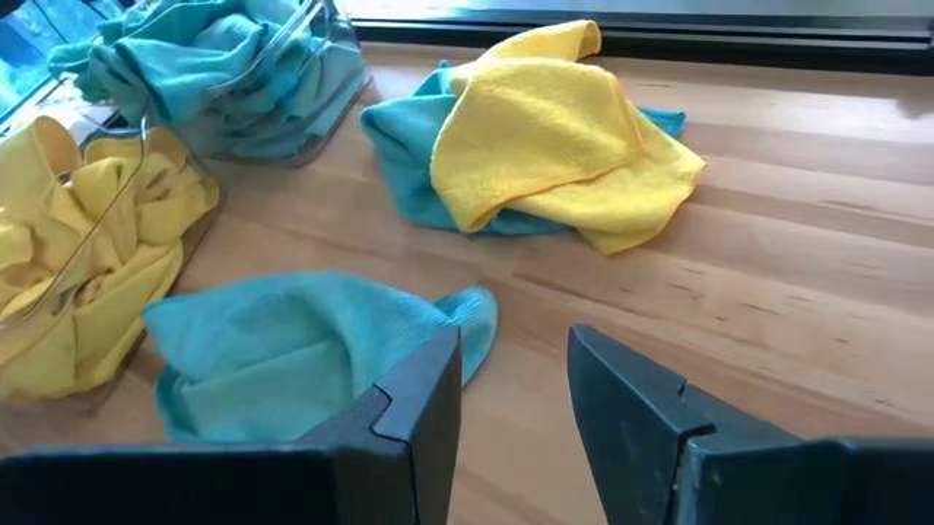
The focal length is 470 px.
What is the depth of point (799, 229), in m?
0.286
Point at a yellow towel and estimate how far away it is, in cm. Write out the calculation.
Position in the image: (552, 152)
Edge pixels: (476, 61), (623, 248)
Size in pixels = √((623 − 476)² + (248 − 61)²) = 238 px
Actual size ≈ 15.6 cm
Depth = focal length × actual size ÷ size in pixels = 470 × 15.6 ÷ 238 = 30.8 cm
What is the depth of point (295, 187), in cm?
43.8
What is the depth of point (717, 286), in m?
0.282
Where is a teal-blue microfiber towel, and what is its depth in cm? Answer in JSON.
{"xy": [278, 343], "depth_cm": 31.8}
